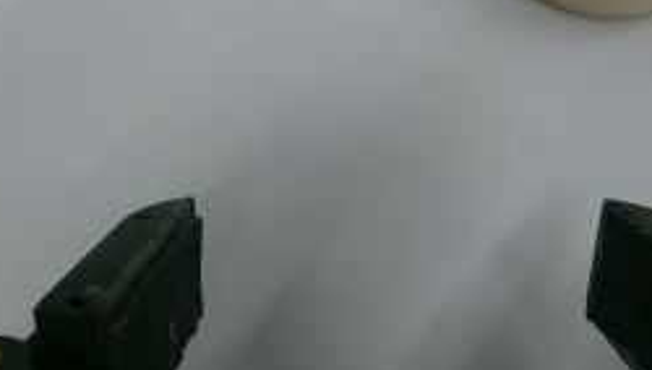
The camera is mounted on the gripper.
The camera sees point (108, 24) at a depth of 16.6cm.
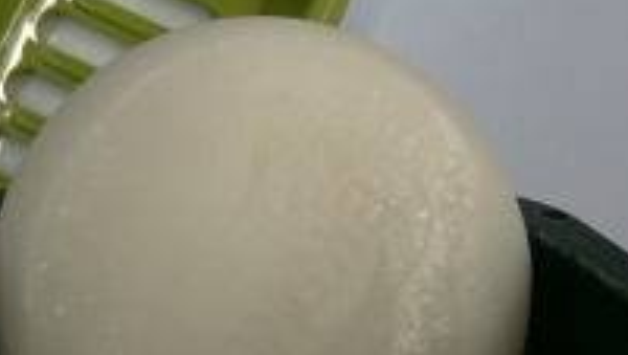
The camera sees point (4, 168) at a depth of 16.7cm.
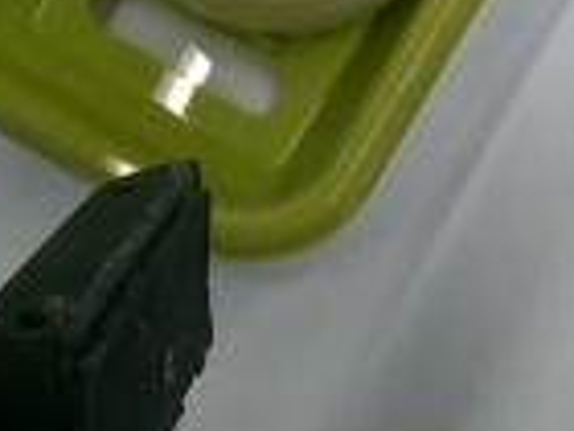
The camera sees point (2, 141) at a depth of 18.9cm.
